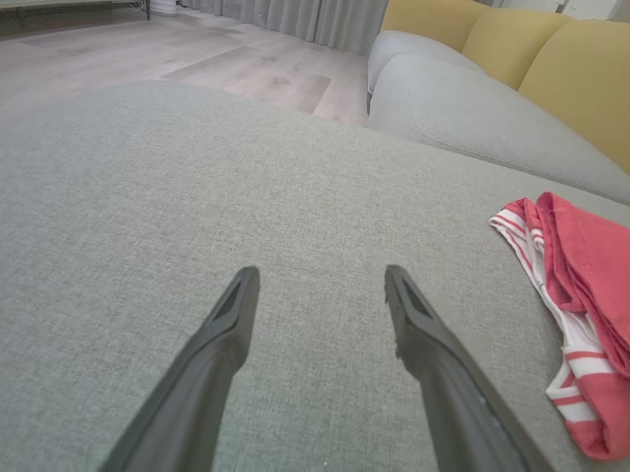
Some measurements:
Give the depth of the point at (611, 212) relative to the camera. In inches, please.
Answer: The depth is 14.4 inches.
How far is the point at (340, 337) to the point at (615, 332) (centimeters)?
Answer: That's roughly 14.5 centimeters.
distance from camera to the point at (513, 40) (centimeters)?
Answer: The camera is 157.7 centimeters from the point at (513, 40).
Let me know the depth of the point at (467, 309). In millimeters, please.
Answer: Estimated at 190 millimeters.
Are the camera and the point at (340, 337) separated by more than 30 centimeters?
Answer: no
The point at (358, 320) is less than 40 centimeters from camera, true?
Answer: yes
